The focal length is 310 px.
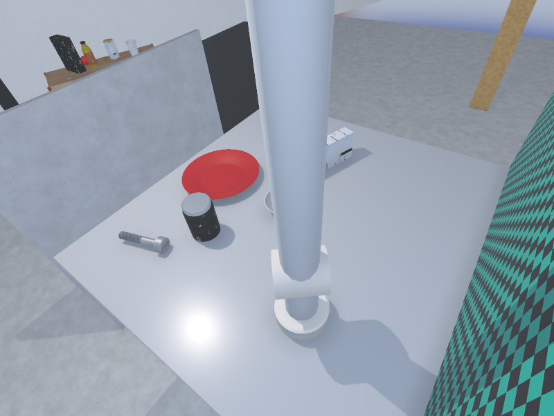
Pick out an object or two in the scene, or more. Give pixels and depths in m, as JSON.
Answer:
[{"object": "plate", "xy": [221, 173], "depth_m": 0.924}, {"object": "bolt", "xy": [157, 244], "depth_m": 0.713}, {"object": "jar", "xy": [201, 216], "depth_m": 0.689}]

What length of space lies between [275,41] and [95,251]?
2.433 feet

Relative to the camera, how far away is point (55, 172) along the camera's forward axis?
1003mm

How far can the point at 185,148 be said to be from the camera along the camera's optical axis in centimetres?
140.6

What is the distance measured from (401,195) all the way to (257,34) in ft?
2.27

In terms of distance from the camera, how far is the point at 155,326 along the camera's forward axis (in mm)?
613

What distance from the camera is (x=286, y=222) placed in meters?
0.36

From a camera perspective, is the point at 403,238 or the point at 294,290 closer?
the point at 294,290

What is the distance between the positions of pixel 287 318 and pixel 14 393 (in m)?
1.53

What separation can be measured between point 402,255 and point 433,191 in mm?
238

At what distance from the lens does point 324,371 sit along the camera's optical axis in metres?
0.53

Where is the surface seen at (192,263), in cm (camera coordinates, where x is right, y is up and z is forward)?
(-19.5, -12.8, 71.0)

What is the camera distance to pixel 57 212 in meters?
1.05

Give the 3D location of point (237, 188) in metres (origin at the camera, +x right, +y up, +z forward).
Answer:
(-0.109, 0.053, 0.863)

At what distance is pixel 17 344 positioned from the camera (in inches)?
59.42

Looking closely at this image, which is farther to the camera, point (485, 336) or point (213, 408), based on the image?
point (213, 408)

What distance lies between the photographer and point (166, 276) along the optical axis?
2.267 ft
